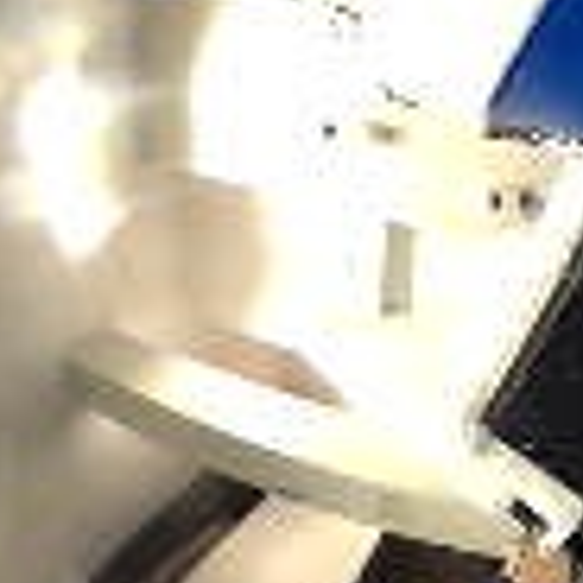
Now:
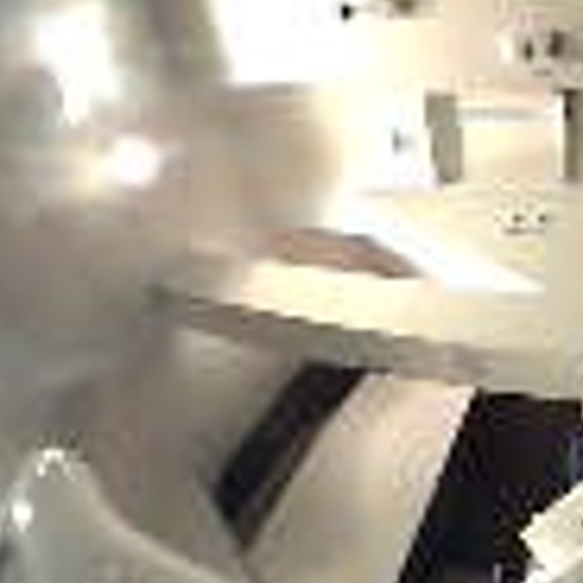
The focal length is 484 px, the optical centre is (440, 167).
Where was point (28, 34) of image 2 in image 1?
[9, 65]
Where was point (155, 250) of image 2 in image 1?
[76, 320]
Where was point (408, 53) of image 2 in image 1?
[379, 181]
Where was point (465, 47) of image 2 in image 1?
[435, 187]
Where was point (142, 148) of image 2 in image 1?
[88, 212]
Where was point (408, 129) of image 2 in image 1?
[361, 254]
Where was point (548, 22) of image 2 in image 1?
[520, 179]
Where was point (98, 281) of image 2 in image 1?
[12, 339]
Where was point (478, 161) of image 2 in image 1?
[426, 299]
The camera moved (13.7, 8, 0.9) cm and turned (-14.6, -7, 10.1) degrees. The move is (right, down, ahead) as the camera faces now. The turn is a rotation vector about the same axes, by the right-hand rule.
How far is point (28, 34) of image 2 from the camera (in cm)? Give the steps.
In image 1: (9, 65)
Lens distortion: too large to triangulate
Depth by eye ~ 234.3 cm
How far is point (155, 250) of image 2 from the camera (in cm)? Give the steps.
In image 1: (76, 320)
Lens distortion: too large to triangulate
Depth by eye ~ 338.3 cm
